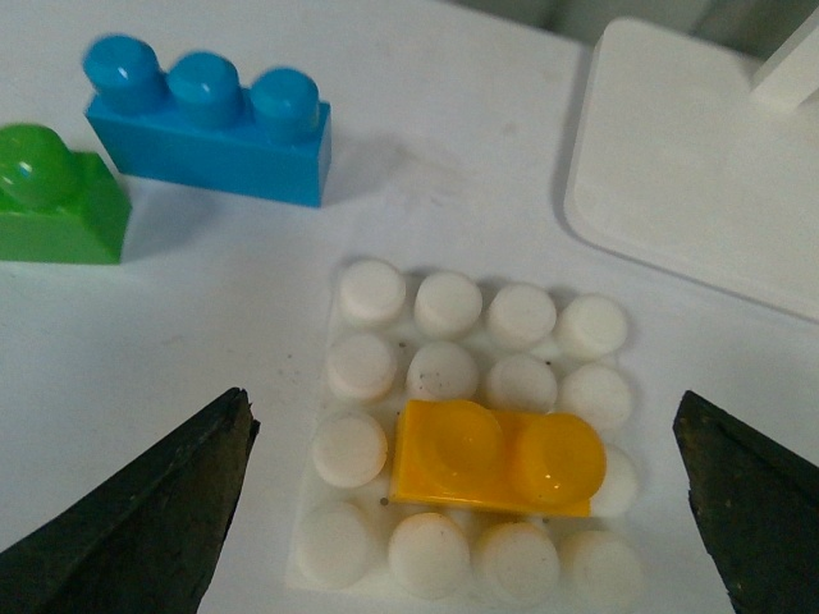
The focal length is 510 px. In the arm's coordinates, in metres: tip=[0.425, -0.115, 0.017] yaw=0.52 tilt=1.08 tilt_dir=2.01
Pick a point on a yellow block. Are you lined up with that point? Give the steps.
Yellow block: at (498, 456)
Where the gripper would land if lowered straight down: (405, 486)
Error right in the picture ≈ 0.025 m
Error up in the picture ≈ 0.006 m
Picture right, in the arm's axes = (cos(yaw), sin(yaw)) = (cos(0.52), sin(0.52)) = (0.868, 0.497)
Picture up, in the arm's axes = (-sin(yaw), cos(yaw)) = (-0.497, 0.868)
Move = error right × picture right + error up × picture up = 0.025 × (0.868, 0.497) + 0.006 × (-0.497, 0.868) = (0.019, 0.018) m
Goal = tip + move = (0.425, -0.115) + (0.019, 0.018) = (0.444, -0.097) m
Length of the move = √(0.019² + 0.018²) = 0.026 m
Lined up (within 0.02 m)? 0.026 ≥ 0.02, so no
